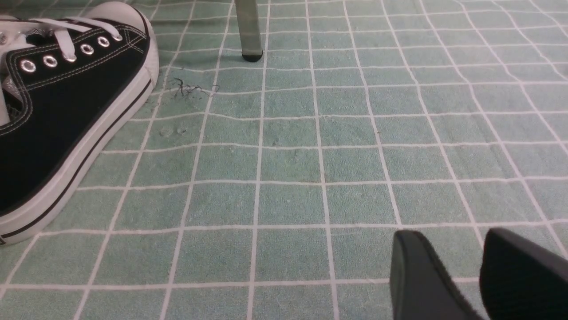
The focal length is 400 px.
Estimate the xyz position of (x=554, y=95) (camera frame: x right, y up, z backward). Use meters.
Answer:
(0.238, 0.065, -0.368)

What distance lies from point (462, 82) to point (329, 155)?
0.17m

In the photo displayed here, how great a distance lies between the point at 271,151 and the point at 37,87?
0.566ft

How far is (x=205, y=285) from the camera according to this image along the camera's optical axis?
0.24m

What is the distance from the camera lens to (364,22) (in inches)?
19.33

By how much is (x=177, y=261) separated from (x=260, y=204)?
0.222 feet

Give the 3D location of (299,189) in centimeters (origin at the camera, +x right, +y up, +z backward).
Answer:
(0.5, -1.6, -29.7)

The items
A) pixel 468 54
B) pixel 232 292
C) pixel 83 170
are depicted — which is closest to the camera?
pixel 232 292

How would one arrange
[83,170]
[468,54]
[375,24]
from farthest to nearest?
[375,24] → [468,54] → [83,170]

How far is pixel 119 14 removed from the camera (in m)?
0.40

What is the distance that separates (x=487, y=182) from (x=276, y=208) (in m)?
0.15

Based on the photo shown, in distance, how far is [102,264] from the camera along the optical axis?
0.26 meters

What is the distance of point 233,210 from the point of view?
0.28 metres

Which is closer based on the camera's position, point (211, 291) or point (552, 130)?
point (211, 291)

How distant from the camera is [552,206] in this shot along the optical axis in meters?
0.27

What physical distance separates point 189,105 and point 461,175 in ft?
0.81

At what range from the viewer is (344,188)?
0.29 meters

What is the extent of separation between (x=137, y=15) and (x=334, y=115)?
0.22m

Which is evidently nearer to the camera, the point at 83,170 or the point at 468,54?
the point at 83,170

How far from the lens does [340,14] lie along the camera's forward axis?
51.2 centimetres

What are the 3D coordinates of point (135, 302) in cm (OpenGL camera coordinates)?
(-9.3, -7.9, -23.9)

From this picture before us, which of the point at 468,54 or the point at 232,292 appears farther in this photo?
the point at 468,54

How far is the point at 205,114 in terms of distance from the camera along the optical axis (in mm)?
372
